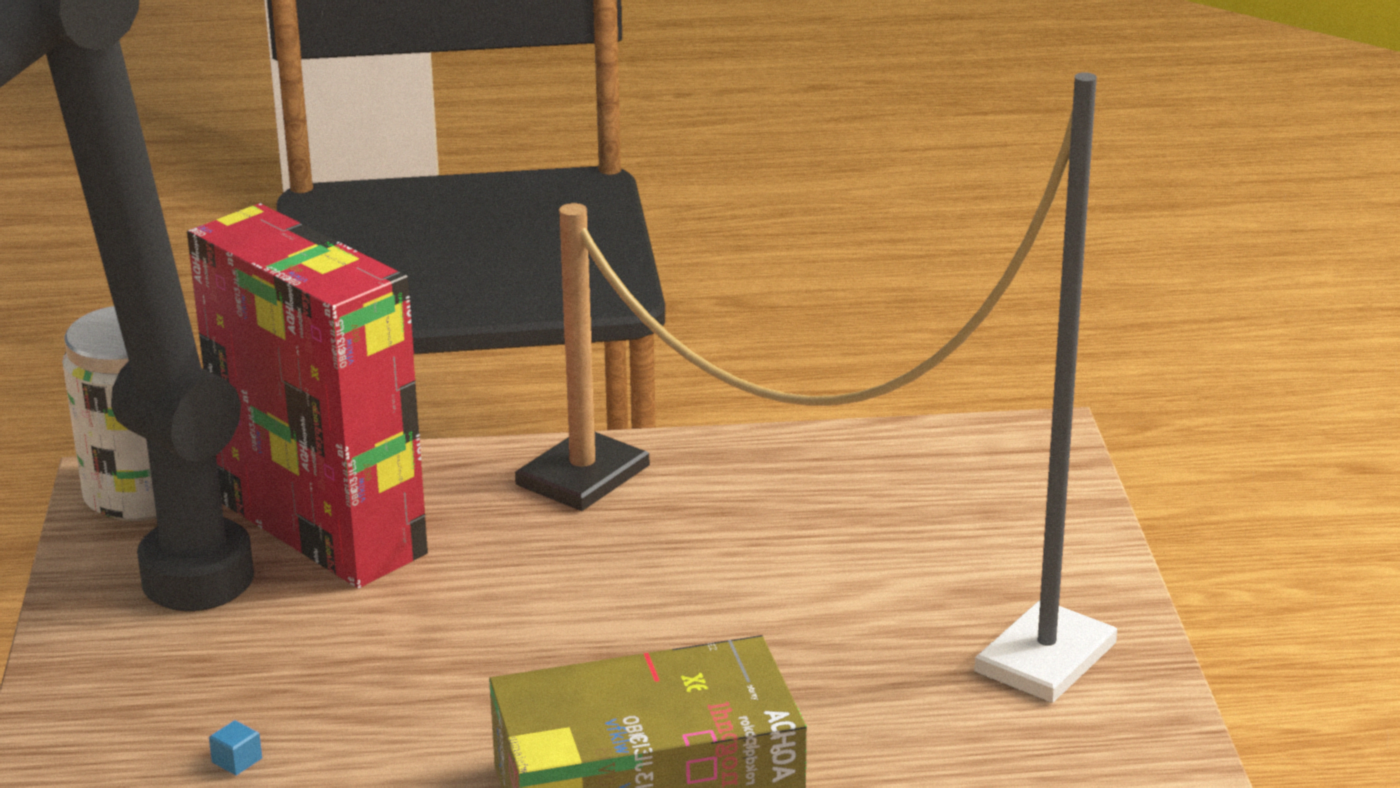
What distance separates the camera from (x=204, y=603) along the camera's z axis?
5.733 feet

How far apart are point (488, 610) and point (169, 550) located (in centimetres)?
22.1

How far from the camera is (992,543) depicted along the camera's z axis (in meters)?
1.82

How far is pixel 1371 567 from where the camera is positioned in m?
3.23

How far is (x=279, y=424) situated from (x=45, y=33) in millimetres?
359

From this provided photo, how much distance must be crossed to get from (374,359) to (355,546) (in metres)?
0.14

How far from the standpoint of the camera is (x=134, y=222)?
5.278ft

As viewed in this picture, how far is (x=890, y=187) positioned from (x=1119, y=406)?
0.78 m

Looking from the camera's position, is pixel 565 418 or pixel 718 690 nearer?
pixel 718 690

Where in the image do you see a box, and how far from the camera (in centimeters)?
[652, 722], 152.6 centimeters

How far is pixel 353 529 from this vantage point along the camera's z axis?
5.744 ft

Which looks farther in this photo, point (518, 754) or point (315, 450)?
point (315, 450)

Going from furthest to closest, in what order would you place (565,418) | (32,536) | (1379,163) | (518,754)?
(1379,163) > (565,418) > (32,536) > (518,754)

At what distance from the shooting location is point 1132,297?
3.88 meters

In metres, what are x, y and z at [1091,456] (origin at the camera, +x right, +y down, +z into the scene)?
(0.293, 0.047, 1.921)

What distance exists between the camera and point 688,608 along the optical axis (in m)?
1.75

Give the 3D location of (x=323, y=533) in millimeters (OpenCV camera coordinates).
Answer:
(-261, 97, 1781)

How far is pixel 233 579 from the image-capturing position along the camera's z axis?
1753 millimetres
